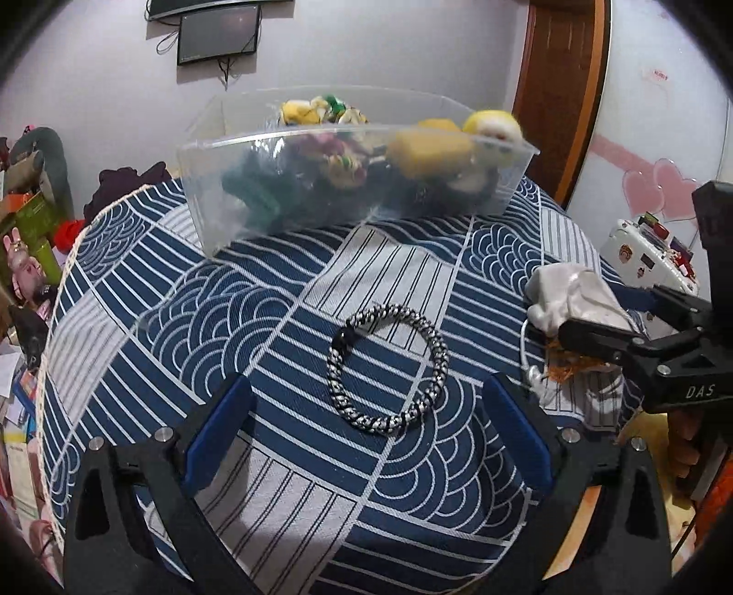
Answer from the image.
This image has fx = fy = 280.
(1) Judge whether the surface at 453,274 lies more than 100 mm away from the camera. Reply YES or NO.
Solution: YES
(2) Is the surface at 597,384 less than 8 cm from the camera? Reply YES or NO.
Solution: NO
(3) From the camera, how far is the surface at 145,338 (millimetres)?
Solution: ~116 mm
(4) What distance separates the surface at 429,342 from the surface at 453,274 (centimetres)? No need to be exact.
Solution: ~5 cm
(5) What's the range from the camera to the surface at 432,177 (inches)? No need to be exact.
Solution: ~7 in
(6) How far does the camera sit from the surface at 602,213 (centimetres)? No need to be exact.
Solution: ~89 cm
